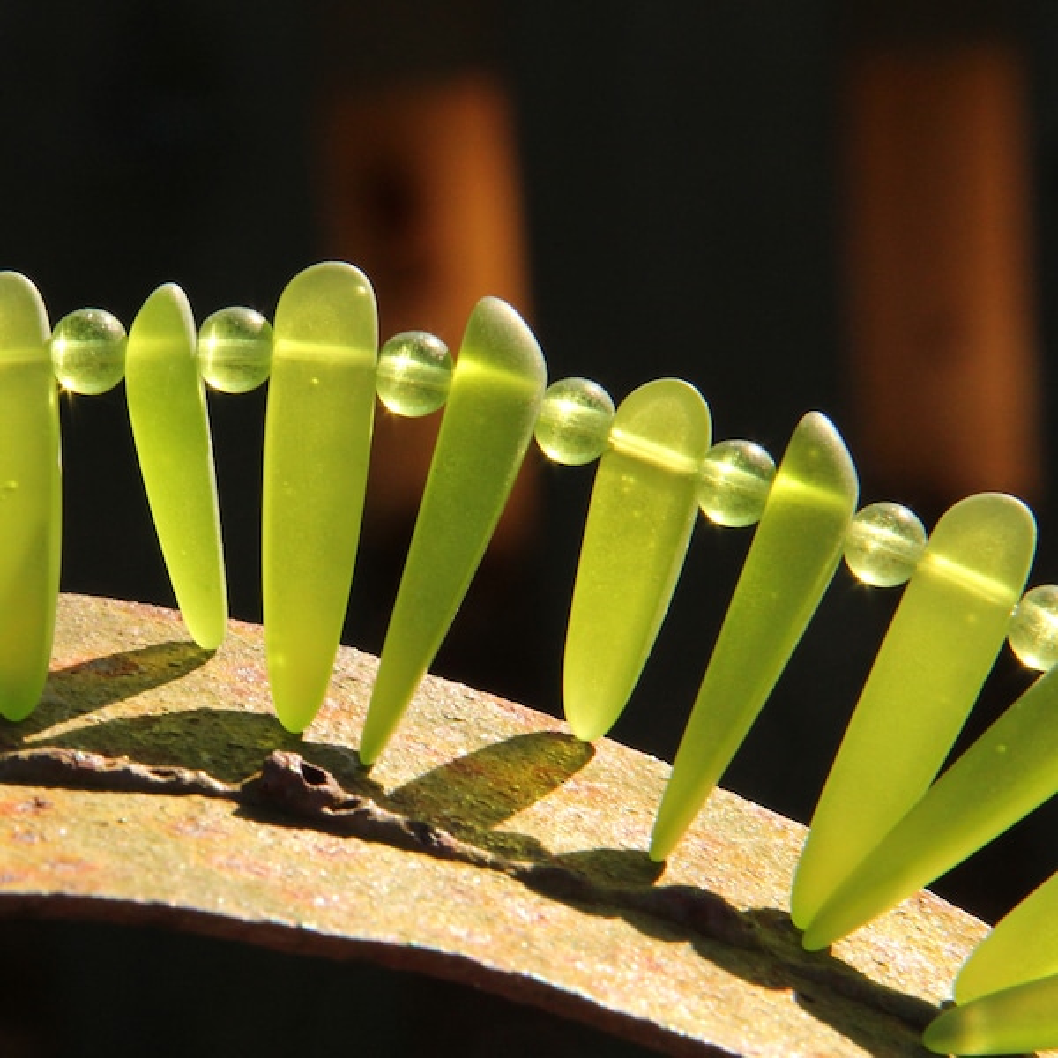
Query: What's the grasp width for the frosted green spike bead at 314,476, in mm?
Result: 5
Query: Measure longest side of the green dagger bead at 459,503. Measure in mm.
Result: 22
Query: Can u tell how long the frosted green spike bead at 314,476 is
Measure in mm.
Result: 22
